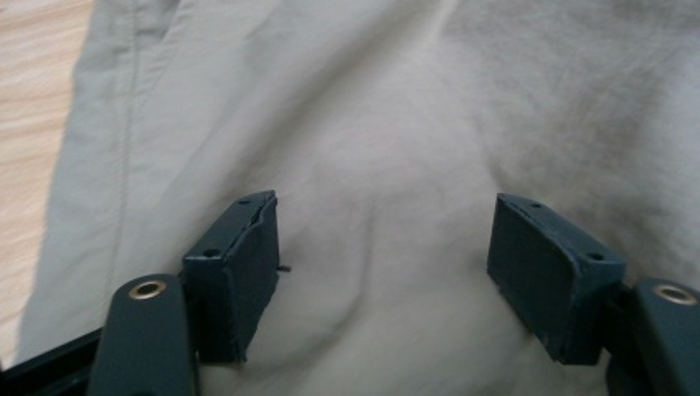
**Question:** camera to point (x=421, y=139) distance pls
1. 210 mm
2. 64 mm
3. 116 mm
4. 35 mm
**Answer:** 3

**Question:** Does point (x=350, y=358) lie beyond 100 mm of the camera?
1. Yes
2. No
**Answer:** 2

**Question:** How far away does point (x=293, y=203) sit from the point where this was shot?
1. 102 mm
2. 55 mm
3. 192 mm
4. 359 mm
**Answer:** 1

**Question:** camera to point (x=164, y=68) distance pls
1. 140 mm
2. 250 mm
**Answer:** 1

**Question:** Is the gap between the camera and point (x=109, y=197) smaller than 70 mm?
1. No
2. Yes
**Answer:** 1

